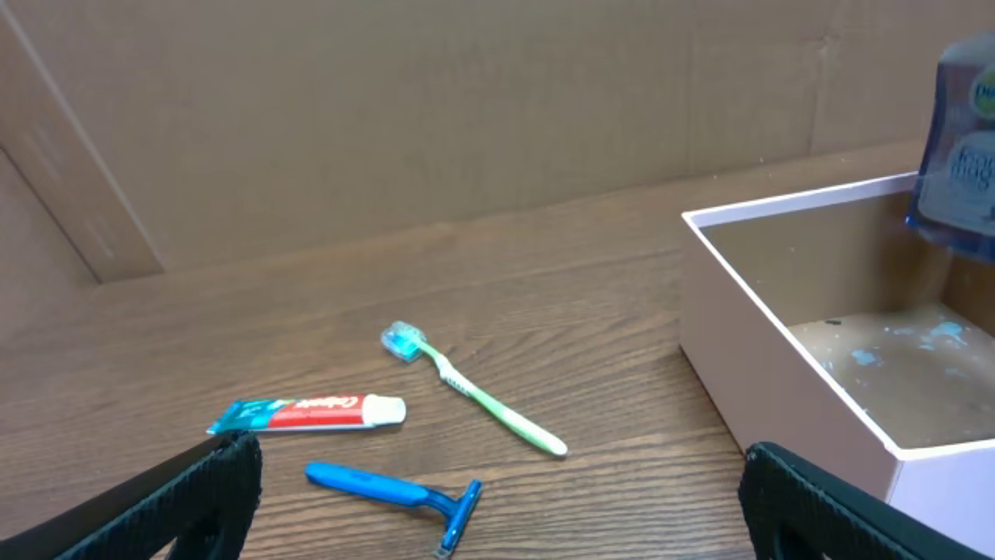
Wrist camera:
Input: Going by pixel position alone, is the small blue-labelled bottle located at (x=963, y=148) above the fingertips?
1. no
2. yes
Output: 2
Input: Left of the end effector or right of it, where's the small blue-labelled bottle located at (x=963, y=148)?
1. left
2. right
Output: 2
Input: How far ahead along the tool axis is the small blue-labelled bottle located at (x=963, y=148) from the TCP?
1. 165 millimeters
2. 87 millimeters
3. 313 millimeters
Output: 1
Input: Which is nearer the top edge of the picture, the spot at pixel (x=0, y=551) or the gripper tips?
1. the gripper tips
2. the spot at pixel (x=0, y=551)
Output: 1
